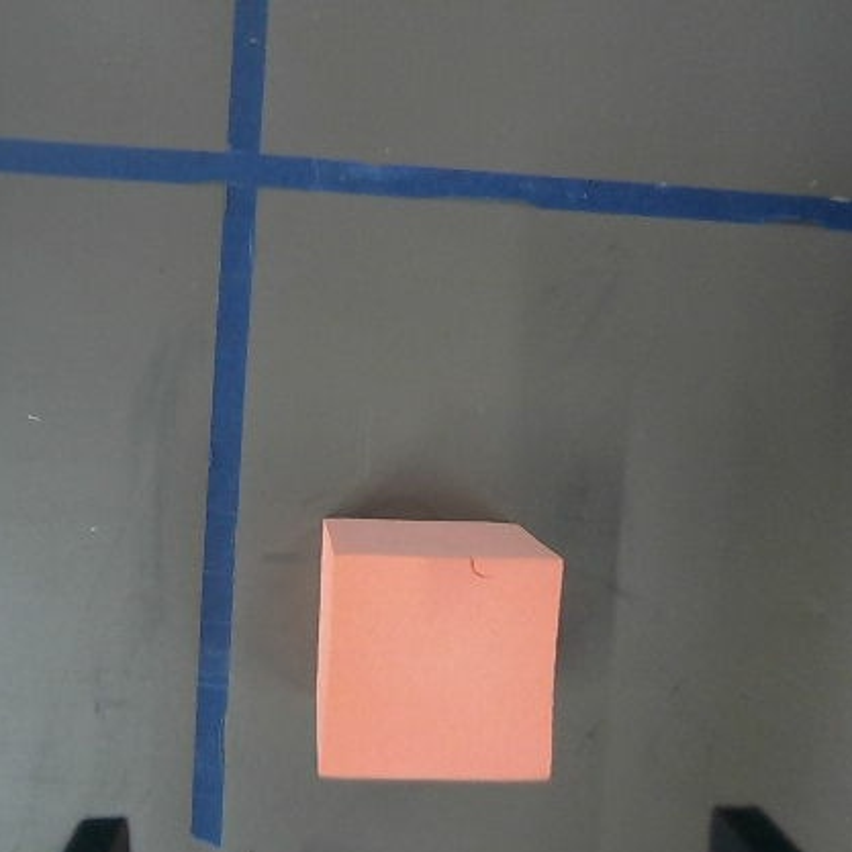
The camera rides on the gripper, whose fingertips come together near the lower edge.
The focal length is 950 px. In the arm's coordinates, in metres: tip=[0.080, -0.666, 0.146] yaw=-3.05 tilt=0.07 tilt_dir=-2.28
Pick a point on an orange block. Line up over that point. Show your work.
Orange block: at (440, 650)
Spot straight below the gripper: (375, 695)
Error right in the image ≈ 0.017 m
Error up in the image ≈ 0.011 m
Image right, in the arm's axes = (cos(yaw), sin(yaw)) = (cos(-3.05), sin(-3.05)) = (-0.996, -0.091)
Image up, in the arm's axes = (-sin(yaw), cos(yaw)) = (0.091, -0.996)
Move = error right × image right + error up × image up = 0.017 × (-0.996, -0.091) + 0.011 × (0.091, -0.996) = (-0.016, -0.013) m
Goal = tip + move = (0.080, -0.666) + (-0.016, -0.013) = (0.064, -0.679) m
Length of the move = √((-0.016)² + (-0.013)²) = 0.021 m
Already lined up (within 0.02 m)? 0.021 ≥ 0.02, so no
